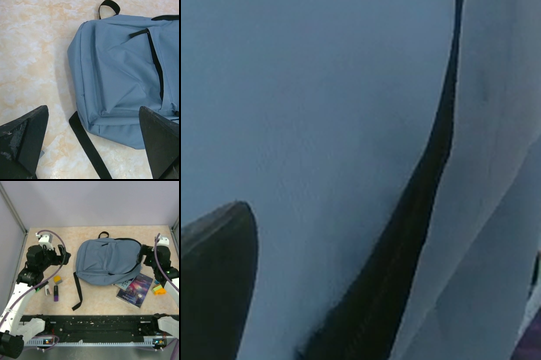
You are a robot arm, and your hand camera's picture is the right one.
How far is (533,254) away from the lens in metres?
0.250

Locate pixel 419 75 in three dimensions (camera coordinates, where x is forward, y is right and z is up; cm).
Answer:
(21.5, 1.7, 3.0)

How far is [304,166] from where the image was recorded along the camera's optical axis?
22.7cm

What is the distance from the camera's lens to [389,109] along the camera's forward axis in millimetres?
217

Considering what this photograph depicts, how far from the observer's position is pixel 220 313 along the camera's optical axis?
13.4 centimetres

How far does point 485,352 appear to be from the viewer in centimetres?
24.2

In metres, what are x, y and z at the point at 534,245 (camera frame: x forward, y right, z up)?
(0.252, 0.059, -0.022)

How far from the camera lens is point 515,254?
0.243 meters

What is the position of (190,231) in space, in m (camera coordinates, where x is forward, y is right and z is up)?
(0.128, -0.026, -0.008)

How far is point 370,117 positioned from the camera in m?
0.220

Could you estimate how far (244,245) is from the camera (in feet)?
0.474

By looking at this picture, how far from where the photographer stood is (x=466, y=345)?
23.6cm
